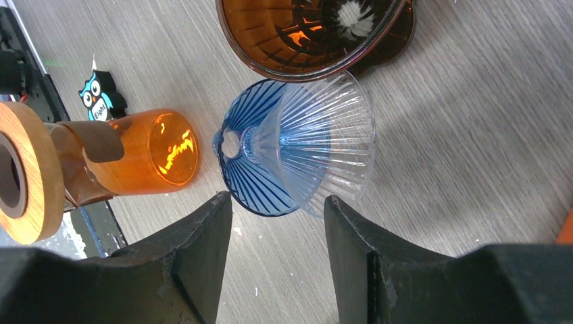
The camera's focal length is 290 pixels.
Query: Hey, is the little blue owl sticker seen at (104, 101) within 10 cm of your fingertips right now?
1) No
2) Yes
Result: 1
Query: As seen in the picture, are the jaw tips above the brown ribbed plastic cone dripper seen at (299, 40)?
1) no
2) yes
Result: 1
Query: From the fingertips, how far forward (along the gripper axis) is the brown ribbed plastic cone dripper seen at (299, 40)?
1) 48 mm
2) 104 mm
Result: 2
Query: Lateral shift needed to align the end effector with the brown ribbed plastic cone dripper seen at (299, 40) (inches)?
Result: Right: 0.6 in
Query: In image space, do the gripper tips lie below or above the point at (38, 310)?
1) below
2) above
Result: 2
